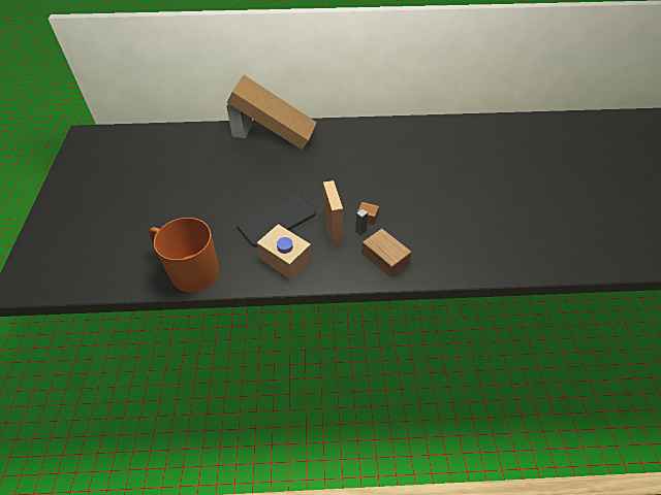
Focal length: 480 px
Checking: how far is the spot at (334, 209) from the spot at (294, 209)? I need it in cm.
14.9
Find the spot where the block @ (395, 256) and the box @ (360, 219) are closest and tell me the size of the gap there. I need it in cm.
3.3
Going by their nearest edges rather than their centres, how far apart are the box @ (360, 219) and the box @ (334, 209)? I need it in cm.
3.3
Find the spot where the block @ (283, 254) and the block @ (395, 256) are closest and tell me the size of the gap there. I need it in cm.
9.6
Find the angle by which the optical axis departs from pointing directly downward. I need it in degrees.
39
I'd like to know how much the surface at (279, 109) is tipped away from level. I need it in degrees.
31
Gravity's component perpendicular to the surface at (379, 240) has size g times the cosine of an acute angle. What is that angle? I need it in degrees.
0
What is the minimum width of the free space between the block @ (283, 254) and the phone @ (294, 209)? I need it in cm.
1.2
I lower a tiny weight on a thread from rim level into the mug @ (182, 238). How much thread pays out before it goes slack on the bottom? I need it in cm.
9.6
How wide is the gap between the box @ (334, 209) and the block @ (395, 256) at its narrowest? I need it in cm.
4.4
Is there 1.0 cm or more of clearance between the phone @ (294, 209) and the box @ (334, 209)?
Yes
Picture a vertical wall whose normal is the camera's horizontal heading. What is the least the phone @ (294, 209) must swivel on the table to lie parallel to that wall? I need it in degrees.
37
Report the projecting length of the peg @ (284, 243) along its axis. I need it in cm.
1.2
